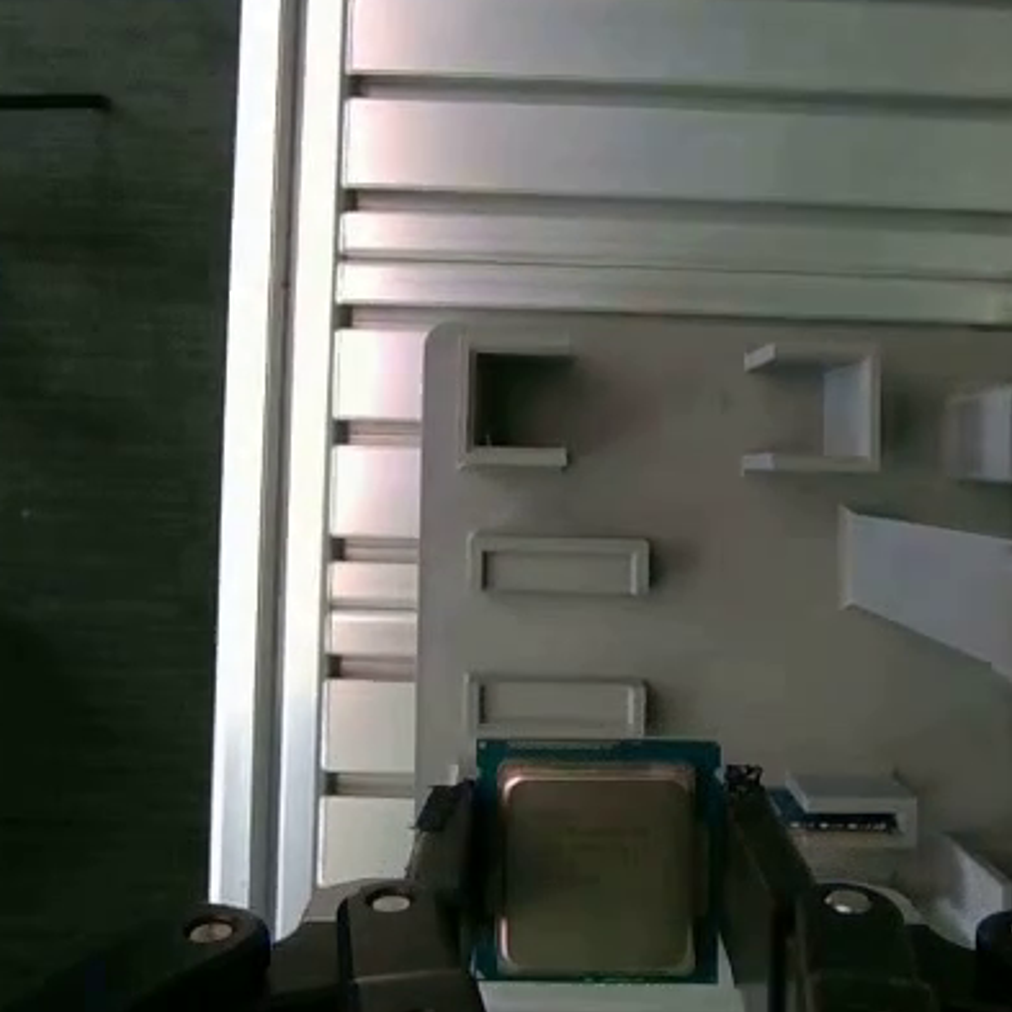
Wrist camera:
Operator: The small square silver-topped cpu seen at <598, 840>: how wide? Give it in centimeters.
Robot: To grasp the small square silver-topped cpu seen at <598, 840>, the gripper must open about 3.0 centimeters.
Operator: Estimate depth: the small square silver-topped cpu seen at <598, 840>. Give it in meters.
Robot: In camera coordinates, the small square silver-topped cpu seen at <598, 840> has a depth of 0.151 meters.
